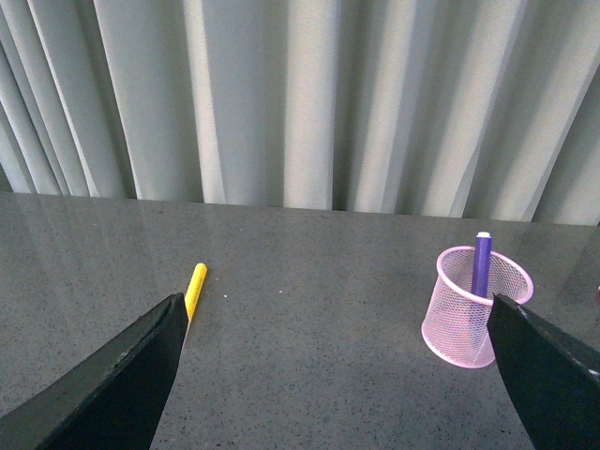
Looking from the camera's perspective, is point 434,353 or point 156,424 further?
point 434,353

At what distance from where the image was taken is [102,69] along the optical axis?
58.4 cm

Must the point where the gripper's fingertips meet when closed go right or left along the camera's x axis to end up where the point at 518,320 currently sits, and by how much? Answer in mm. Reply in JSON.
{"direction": "right", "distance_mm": 43}

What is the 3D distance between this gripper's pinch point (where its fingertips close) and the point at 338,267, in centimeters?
43.0

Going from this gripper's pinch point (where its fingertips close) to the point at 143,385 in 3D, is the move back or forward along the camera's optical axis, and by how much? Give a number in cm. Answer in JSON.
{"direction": "back", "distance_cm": 2.4}

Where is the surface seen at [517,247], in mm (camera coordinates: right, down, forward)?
(350, 28, 597)

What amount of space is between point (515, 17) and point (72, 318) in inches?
25.89

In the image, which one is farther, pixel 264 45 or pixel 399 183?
pixel 399 183

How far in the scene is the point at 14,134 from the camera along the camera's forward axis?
0.625 m

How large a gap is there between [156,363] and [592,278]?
0.641 meters

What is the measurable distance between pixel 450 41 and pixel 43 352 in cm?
65.1

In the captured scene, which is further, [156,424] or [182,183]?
[182,183]

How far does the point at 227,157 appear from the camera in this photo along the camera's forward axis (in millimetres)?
619

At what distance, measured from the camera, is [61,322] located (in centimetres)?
42.1

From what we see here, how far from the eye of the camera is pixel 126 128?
59.1 centimetres

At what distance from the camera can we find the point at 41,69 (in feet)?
1.787

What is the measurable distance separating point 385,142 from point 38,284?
53.0 cm

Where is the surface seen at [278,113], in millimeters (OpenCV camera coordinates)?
(-34, -190, 611)

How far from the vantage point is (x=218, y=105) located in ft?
1.862

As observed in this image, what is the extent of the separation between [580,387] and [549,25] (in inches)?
24.59

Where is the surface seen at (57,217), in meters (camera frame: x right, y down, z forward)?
(-0.407, -0.022, 0.623)

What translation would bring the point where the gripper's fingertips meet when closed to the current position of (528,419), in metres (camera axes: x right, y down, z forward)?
(0.044, 0.022, -0.016)

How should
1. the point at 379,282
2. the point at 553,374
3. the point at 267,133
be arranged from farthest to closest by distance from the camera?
the point at 267,133 > the point at 379,282 > the point at 553,374

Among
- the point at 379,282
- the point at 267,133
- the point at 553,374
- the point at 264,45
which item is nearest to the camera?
the point at 553,374

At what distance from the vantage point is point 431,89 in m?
0.587

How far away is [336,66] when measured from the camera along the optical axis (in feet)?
1.779

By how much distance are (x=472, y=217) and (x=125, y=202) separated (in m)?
0.648
